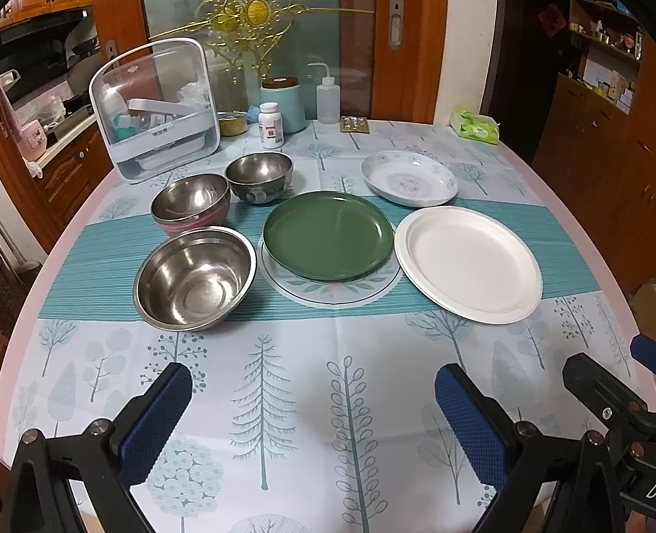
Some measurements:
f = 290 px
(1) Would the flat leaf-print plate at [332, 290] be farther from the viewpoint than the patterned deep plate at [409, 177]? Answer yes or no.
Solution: No
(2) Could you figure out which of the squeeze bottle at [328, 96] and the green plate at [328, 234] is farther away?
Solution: The squeeze bottle
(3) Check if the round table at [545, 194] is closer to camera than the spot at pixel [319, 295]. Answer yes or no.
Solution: No
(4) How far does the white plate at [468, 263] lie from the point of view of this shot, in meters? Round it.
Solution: 0.38 meters
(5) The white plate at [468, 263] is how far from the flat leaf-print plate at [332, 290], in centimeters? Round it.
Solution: 20 centimeters
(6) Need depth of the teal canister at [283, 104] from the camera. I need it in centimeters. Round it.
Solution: 59 centimeters
